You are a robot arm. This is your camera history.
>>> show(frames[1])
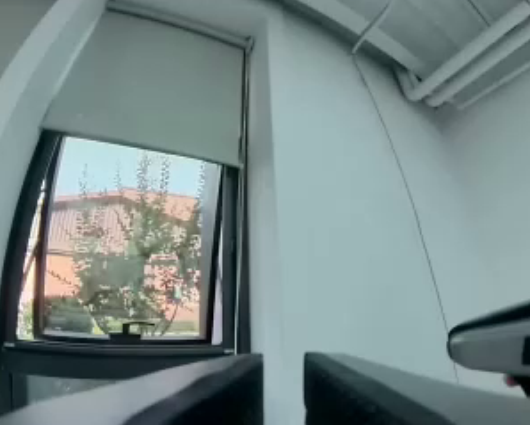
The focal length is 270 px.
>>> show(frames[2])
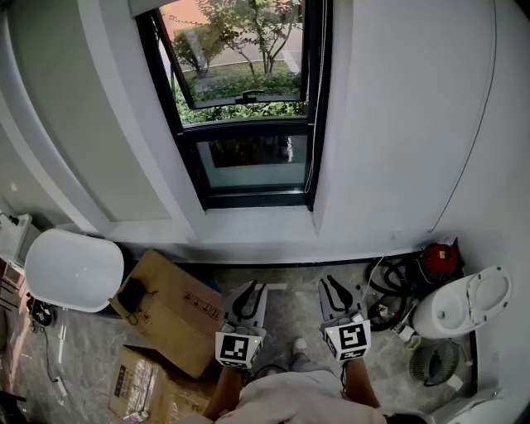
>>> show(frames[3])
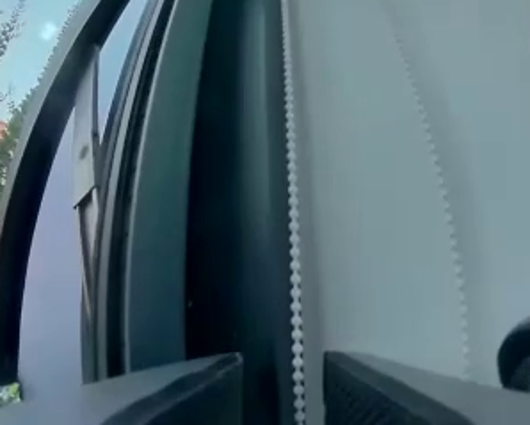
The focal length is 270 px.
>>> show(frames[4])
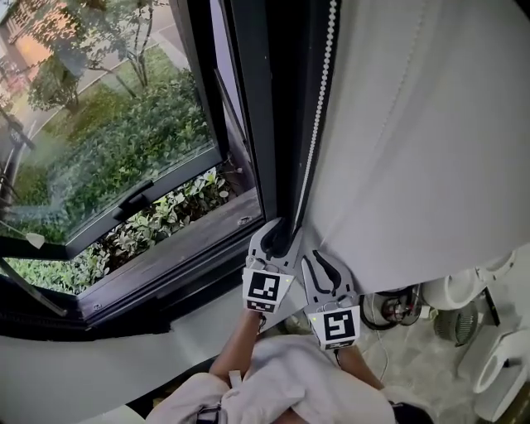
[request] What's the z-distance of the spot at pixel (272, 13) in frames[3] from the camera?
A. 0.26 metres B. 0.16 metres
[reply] B
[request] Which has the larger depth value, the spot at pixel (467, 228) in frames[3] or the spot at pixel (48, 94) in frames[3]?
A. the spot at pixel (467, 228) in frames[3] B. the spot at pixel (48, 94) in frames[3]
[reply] B
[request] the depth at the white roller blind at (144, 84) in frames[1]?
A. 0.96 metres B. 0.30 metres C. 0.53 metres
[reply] A
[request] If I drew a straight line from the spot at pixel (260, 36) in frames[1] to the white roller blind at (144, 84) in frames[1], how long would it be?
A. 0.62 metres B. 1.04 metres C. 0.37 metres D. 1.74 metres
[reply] A
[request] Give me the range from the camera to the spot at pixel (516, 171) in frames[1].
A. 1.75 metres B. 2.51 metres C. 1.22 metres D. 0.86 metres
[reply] C
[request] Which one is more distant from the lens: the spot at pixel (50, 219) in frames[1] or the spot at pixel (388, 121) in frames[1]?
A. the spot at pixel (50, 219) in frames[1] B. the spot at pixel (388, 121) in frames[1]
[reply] B
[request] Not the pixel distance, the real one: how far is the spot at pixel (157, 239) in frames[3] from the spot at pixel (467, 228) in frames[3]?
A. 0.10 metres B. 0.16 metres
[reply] B
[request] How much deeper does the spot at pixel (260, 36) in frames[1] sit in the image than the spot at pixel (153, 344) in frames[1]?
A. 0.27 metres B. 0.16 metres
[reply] A
